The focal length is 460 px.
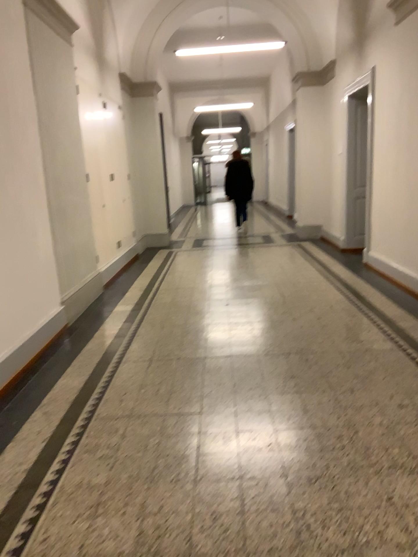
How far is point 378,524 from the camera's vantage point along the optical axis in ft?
5.73

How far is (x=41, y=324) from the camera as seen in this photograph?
379 cm

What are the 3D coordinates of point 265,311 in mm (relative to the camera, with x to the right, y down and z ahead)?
(551, 372, 4438)

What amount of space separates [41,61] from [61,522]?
3.65 metres

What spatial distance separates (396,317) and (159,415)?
239cm

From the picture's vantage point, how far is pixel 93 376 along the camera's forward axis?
3188 mm

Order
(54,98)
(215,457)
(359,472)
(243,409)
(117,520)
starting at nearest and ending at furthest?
(117,520) < (359,472) < (215,457) < (243,409) < (54,98)

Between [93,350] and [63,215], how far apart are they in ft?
5.00

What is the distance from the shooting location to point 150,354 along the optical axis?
3.52 m

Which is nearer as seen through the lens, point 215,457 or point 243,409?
point 215,457

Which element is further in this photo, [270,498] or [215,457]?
[215,457]

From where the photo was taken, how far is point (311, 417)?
252 centimetres

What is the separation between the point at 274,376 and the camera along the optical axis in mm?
3037

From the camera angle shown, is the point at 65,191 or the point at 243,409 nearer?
the point at 243,409

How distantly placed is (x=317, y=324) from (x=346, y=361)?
792 millimetres

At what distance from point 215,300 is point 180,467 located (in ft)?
9.22

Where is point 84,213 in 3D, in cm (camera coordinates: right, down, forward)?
(-132, -64, 498)

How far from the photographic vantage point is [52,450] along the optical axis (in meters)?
2.33

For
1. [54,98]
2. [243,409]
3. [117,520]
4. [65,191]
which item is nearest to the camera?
[117,520]

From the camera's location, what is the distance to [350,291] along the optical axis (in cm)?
486

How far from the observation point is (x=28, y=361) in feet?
10.8

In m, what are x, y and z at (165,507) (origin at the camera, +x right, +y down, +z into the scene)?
(-0.17, 0.96, 1.90)

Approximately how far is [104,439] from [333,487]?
1.16 metres
